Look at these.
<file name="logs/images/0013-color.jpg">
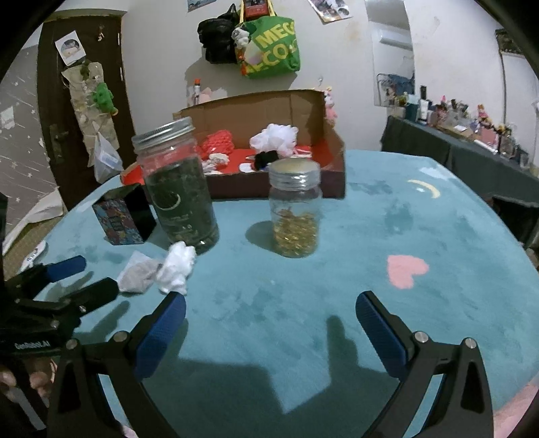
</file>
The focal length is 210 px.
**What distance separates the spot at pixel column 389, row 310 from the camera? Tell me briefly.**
It's 12.6 cm away.

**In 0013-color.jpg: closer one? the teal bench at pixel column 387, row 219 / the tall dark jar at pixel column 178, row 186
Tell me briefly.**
The nearer one is the tall dark jar.

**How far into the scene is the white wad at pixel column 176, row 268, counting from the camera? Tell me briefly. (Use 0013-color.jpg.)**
I'd estimate 15.9 cm.

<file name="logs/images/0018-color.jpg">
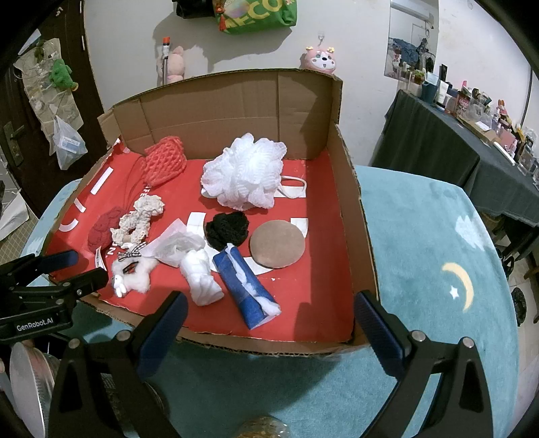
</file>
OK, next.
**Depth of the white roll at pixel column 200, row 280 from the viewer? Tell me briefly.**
The depth is 16.3 cm.

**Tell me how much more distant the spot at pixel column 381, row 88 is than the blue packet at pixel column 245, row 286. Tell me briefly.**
I'd say 57.5 cm.

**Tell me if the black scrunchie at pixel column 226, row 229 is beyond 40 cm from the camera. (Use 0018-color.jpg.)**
no

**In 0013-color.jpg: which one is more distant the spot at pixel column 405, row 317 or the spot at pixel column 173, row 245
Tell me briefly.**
The more distant is the spot at pixel column 173, row 245.

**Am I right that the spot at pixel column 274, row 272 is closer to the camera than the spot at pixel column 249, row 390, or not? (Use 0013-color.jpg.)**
no

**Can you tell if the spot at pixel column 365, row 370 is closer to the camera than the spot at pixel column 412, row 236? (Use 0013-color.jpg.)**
yes

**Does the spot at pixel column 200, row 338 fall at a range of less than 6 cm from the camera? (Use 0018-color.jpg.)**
no

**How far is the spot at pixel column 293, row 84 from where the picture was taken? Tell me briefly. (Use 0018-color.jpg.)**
Its depth is about 20.4 cm.

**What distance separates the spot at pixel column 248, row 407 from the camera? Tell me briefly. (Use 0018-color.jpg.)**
Its depth is about 11.8 cm.

